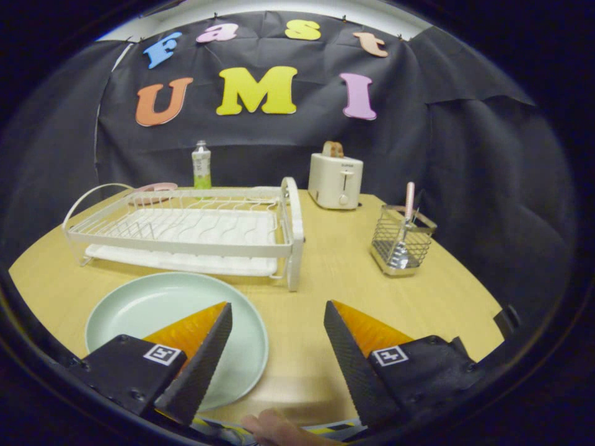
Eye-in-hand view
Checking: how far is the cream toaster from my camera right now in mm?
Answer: 549
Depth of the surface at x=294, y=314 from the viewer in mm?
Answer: 207
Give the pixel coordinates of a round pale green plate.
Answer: x=153, y=310
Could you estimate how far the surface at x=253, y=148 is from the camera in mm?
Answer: 775
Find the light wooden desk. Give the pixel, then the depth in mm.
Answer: x=326, y=272, 300 mm
